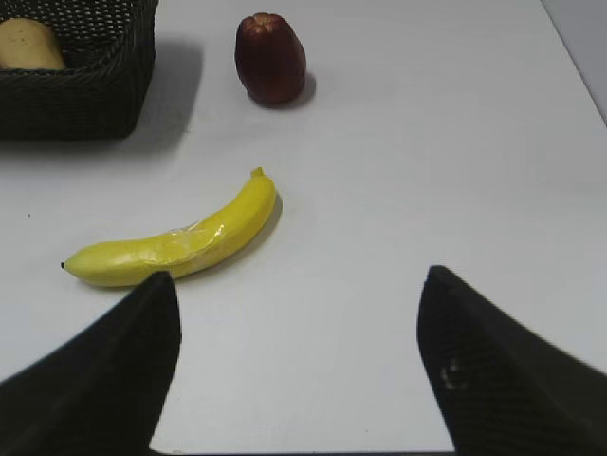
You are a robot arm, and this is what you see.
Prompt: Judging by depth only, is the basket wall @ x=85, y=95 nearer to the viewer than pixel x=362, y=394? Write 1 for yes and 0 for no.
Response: 0

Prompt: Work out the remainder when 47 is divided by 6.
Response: The remainder is 5.

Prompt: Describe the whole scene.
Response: A yellow banana lies on a pale tabletop, with a dark reddish-brown, rounded object standing beyond it. A dark basket at the top left holds a tan object. Two dark, blurry gripper fingers reach in from the bottom of the view.

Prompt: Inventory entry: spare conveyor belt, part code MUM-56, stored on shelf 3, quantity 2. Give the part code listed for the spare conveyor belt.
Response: The part code is MUM-56.

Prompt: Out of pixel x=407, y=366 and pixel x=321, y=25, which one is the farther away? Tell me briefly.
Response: Looks like pixel x=321, y=25.

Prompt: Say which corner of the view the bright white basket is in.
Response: The basket is dark, not white; it's at the top left.

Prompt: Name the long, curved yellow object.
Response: A banana.

